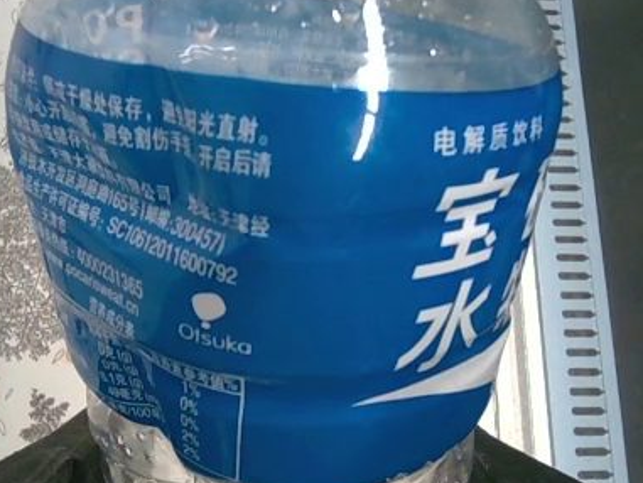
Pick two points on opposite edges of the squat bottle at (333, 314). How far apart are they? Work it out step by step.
Real size ≈ 5.4 cm
Edge pixels: (59, 314), (510, 314)
Apparent size = 510 − 59 = 451 px
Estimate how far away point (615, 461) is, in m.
0.356
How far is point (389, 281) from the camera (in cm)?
6.2
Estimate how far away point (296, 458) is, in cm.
7.3
